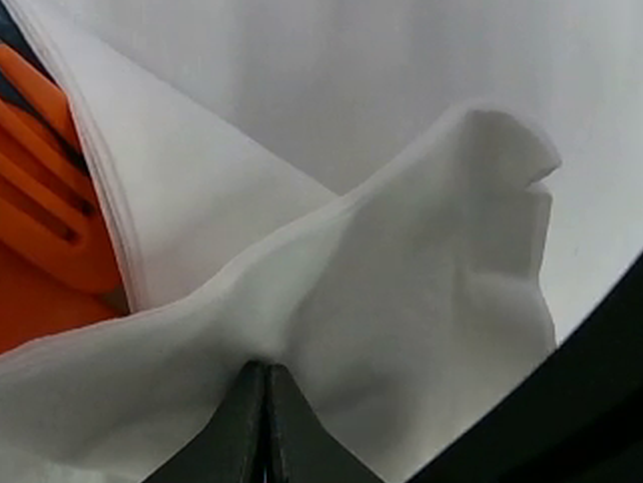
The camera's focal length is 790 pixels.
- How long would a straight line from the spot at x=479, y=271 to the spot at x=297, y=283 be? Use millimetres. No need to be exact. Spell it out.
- Fifty-eight millimetres
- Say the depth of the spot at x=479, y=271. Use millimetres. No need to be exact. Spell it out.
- One hundred ninety-one millimetres
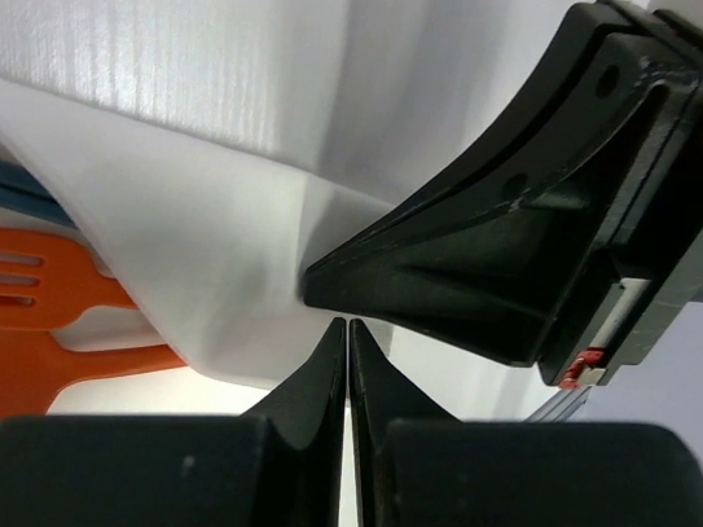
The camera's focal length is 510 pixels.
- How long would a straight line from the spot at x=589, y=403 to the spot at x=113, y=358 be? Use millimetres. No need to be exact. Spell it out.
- Seven hundred forty-five millimetres
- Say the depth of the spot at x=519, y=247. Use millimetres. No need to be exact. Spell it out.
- One hundred fifty-four millimetres
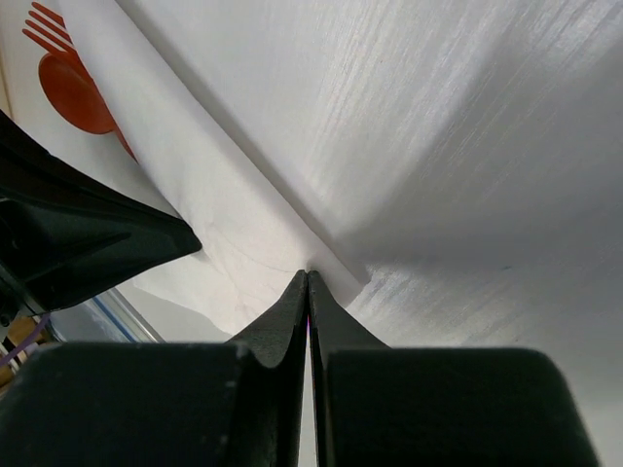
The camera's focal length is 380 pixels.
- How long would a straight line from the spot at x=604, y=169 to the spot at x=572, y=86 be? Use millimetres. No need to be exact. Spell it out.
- Twenty millimetres
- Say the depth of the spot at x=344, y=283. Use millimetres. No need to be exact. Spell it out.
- One hundred fifty-one millimetres
